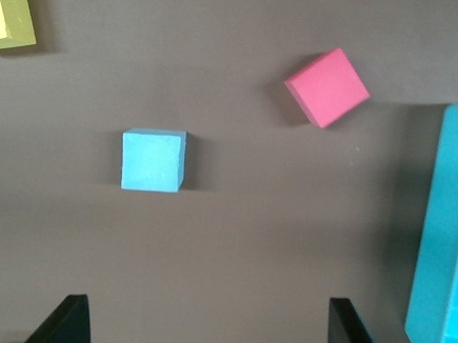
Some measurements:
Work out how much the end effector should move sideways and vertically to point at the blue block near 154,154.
Left 76mm, up 33mm
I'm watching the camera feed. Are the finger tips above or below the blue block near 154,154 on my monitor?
Below
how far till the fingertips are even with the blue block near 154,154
272mm
